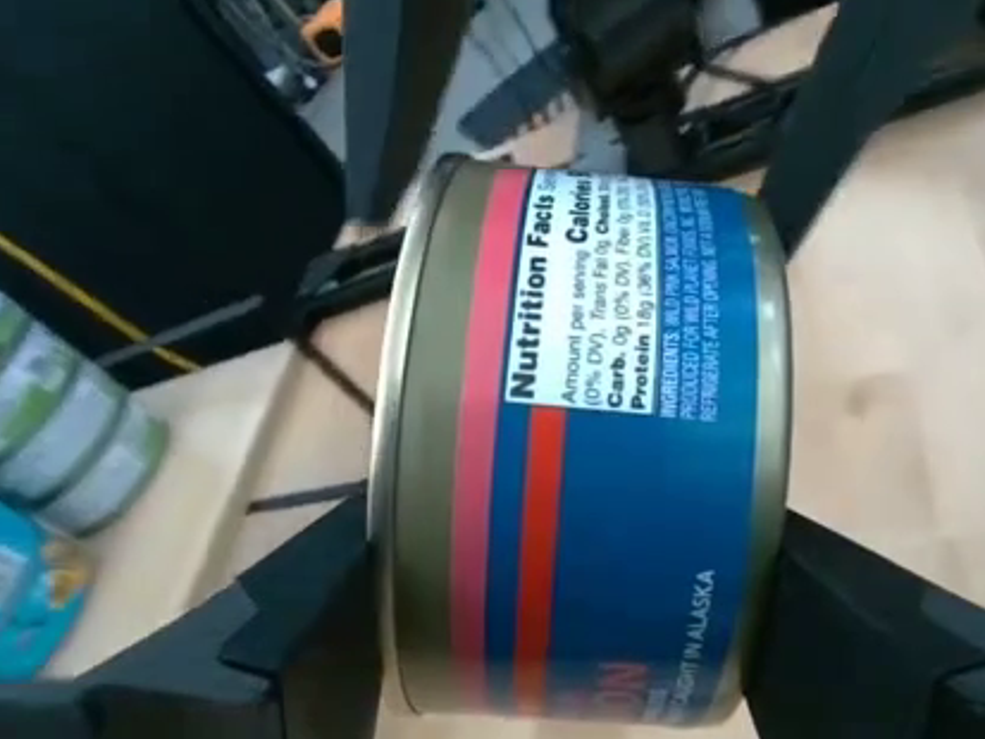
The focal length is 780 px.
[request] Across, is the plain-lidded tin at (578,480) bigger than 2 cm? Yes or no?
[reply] Yes
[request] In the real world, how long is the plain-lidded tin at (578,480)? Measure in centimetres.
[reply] 6.7 cm
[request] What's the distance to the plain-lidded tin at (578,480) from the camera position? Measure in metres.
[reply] 0.081 m
